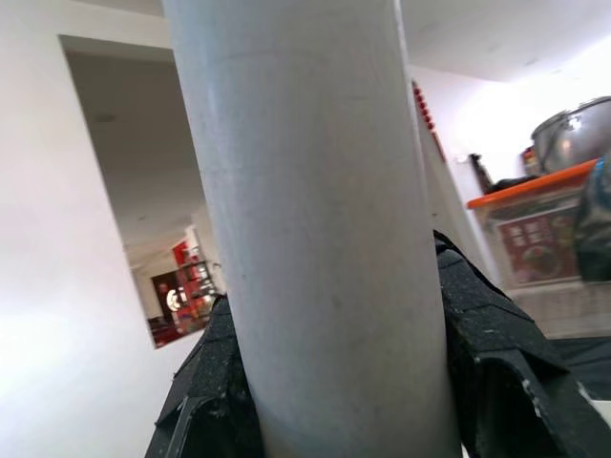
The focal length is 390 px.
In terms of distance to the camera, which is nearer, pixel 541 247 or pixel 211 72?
pixel 211 72

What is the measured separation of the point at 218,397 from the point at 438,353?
3.4cm

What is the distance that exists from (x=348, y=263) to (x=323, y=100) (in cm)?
2.2

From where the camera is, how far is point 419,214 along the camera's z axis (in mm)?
59

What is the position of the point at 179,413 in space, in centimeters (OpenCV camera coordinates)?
(-1.9, 2.8, 5.7)

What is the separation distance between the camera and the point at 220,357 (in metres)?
0.063

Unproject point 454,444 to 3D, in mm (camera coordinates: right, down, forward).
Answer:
(24, 37, 64)

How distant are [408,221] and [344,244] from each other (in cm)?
1.1

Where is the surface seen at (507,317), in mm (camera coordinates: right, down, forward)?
(32, 15, 63)

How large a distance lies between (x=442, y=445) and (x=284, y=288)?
3.6 cm

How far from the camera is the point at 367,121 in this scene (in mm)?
54

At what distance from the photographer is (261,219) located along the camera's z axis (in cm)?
5.4

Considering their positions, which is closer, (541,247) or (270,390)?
(270,390)

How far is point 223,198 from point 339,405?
0.034 meters

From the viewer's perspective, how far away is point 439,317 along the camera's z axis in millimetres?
61

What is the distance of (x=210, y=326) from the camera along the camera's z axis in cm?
7.1

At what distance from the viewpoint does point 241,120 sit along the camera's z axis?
53 mm

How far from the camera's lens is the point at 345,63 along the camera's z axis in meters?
0.053

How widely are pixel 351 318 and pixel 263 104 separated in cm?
3.1

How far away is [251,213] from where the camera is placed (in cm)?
5.5
